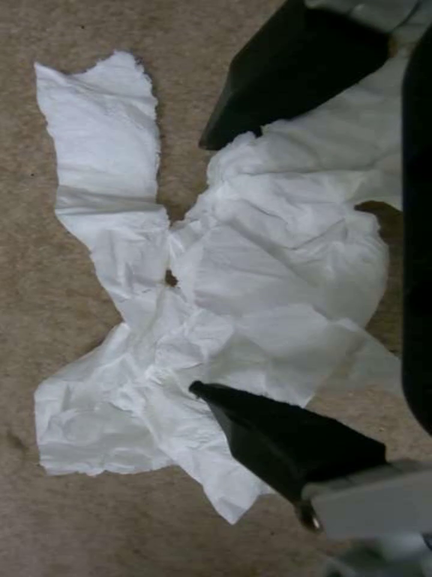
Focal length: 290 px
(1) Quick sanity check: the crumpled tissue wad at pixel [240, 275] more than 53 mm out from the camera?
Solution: Yep.
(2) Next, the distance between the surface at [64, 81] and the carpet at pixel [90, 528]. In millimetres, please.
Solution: My estimate is 245 mm.
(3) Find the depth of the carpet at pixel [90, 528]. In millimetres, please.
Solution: Roughly 179 mm.
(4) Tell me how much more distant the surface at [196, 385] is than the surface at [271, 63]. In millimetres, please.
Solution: That's about 40 mm.
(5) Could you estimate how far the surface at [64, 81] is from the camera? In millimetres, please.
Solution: It's 131 mm away.
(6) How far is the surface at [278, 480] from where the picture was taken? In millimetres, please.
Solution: Estimated at 78 mm.
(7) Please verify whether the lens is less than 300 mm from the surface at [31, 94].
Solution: Yep.
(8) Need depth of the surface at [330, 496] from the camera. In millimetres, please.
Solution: I'd estimate 65 mm.
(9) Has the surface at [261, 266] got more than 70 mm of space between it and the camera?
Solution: Yep.
